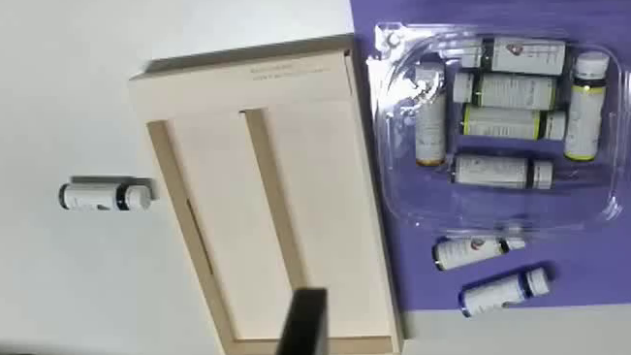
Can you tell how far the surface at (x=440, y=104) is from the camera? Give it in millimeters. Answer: 543 mm.
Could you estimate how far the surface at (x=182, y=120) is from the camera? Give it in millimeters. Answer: 616 mm.
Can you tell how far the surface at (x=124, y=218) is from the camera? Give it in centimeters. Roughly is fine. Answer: 68 cm.
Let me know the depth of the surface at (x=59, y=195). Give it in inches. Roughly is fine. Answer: 27 in.
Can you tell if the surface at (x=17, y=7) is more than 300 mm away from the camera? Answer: Yes.
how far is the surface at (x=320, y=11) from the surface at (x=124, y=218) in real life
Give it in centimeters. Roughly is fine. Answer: 28 cm.
